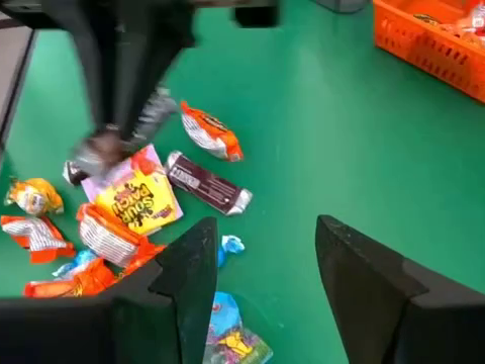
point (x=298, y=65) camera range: 351 mm.
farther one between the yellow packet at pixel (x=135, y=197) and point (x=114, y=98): The yellow packet at pixel (x=135, y=197).
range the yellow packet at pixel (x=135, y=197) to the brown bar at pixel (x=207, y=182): 66 mm.
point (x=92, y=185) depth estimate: 310 mm.
